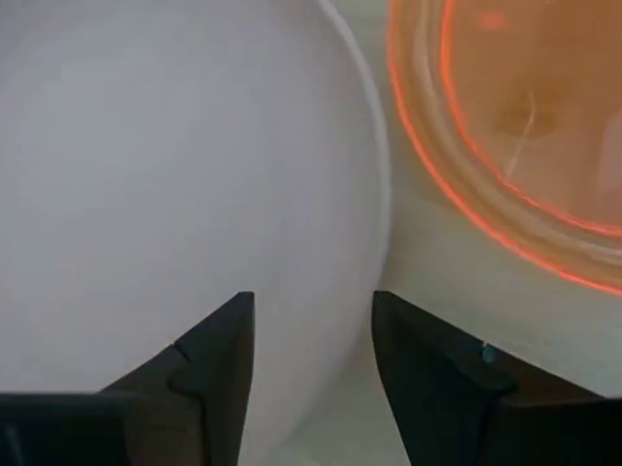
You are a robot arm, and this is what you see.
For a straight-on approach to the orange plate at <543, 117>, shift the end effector 6.3 centimeters to the right and 4.6 centimeters up.
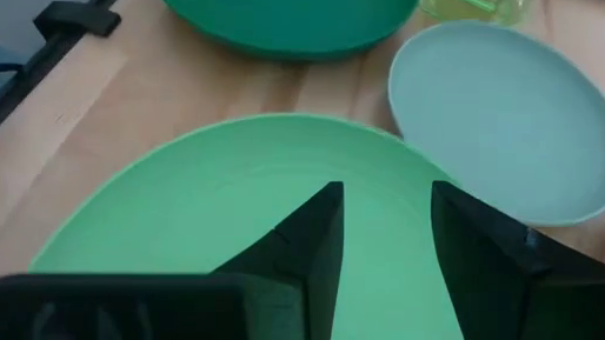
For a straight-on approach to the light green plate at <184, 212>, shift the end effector 10.3 centimeters to the left and 6.2 centimeters down.
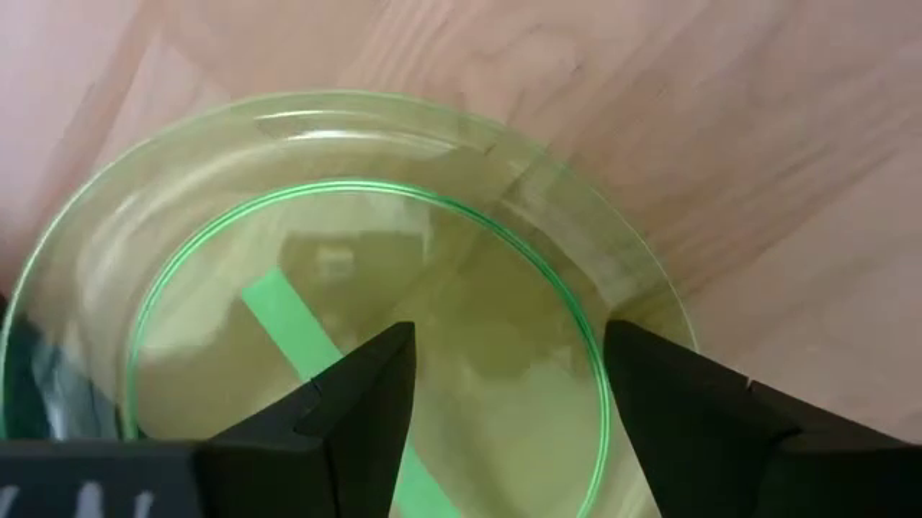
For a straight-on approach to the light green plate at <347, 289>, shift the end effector 4.2 centimeters to the left and 0.6 centimeters up.
